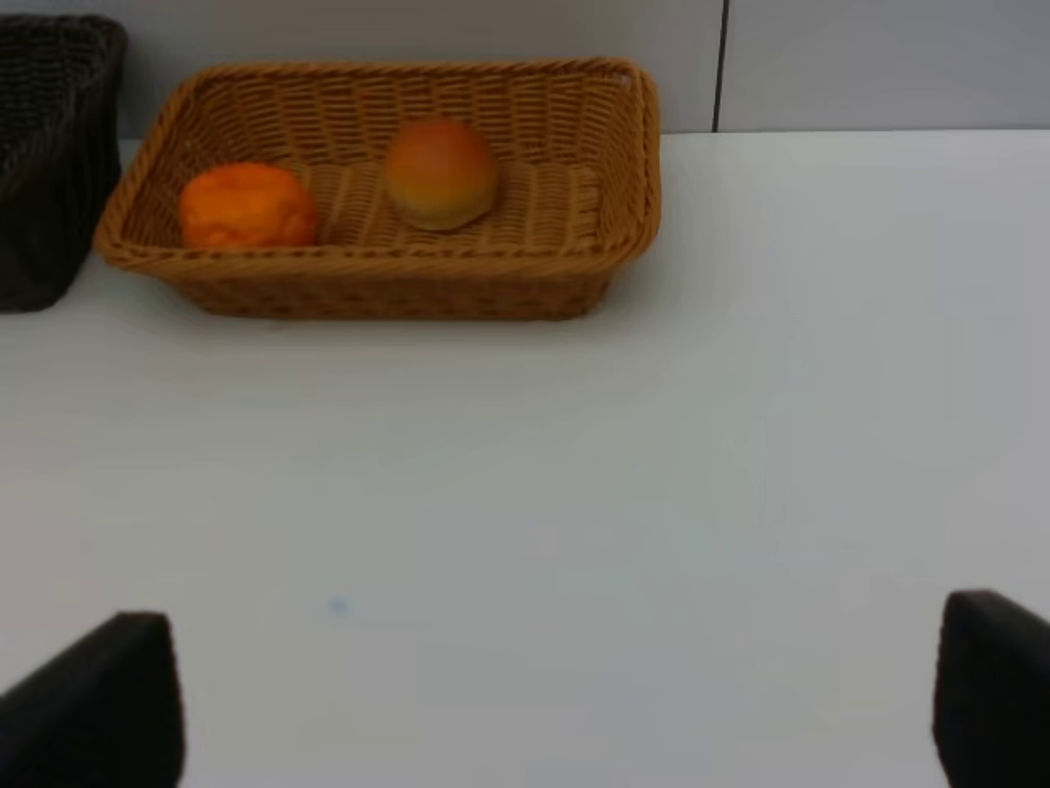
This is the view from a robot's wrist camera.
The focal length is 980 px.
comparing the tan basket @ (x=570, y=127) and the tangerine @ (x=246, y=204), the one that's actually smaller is the tangerine.
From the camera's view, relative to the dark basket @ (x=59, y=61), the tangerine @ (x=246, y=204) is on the right.
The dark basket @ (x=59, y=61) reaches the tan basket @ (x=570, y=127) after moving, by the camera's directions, 31.5 cm to the right, 3.8 cm down and 0.4 cm forward.
